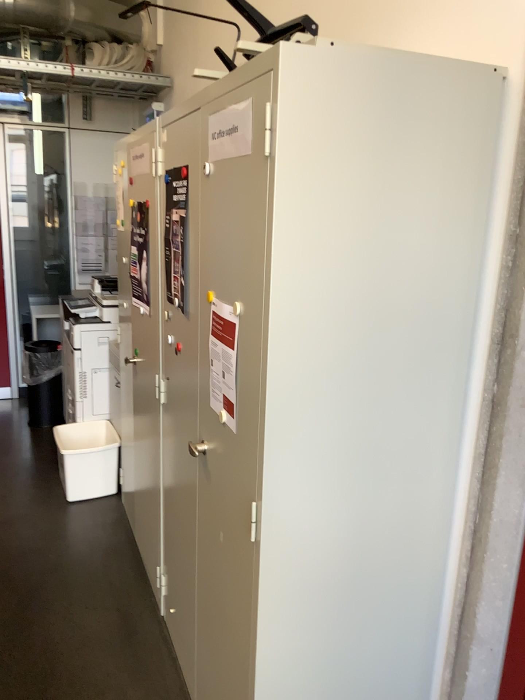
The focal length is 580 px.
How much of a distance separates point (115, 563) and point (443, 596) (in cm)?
168

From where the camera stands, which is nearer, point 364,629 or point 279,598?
point 279,598

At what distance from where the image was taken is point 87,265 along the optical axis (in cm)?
484

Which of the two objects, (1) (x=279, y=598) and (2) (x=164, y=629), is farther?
(2) (x=164, y=629)

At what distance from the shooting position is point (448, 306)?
4.24ft

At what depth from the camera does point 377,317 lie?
1223 mm

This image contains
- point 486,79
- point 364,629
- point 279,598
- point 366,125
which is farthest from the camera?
point 364,629

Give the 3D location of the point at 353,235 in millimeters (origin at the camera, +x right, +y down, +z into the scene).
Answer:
(181, -212, 1153)

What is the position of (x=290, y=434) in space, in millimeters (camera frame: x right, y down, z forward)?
(59, 192, 1205)

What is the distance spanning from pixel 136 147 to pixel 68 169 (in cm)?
266

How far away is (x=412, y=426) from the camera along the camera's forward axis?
132 centimetres

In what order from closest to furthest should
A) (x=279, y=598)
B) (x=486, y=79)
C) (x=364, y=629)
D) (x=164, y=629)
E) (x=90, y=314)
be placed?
(x=486, y=79), (x=279, y=598), (x=364, y=629), (x=164, y=629), (x=90, y=314)

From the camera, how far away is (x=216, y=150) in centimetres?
138

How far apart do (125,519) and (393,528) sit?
194cm

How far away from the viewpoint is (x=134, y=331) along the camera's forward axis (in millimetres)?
2500

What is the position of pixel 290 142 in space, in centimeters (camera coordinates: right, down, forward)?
(5, -37, 106)

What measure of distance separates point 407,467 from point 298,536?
0.30 metres

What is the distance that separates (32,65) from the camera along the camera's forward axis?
3.40m

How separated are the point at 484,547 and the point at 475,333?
496 mm

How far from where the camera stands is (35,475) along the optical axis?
11.4 ft

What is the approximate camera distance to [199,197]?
155 centimetres

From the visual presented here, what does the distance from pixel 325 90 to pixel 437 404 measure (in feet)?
2.37
